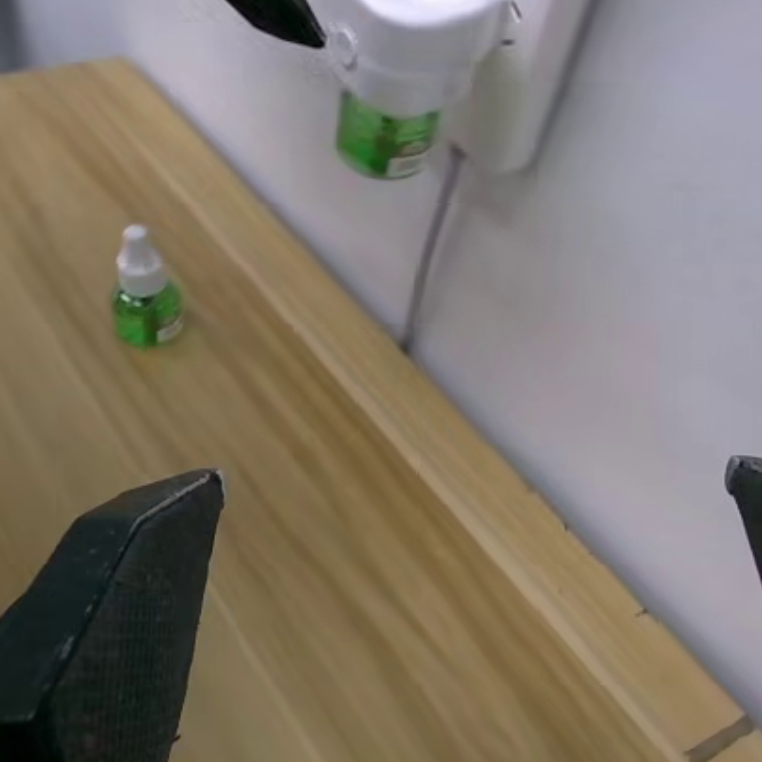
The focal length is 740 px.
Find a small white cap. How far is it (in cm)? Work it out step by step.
Position in the image: (140, 264)
Edges: (126, 228), (149, 295)
Apparent size = √((149 - 126)² + (295 - 228)²) = 71 px
True size ≈ 4.0 cm
Depth = focal length · true size / apparent size = 740 · 4.0 / 71 = 41.7 cm
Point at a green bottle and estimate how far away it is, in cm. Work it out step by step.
Position in the image: (147, 301)
Edges: (140, 225), (150, 347)
Apparent size = √((150 - 140)² + (347 - 225)²) = 122 px
True size ≈ 7.5 cm
Depth = focal length · true size / apparent size = 740 · 7.5 / 122 = 45.5 cm
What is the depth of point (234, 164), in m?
0.60
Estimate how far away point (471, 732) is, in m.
0.34
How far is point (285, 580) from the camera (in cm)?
37.7
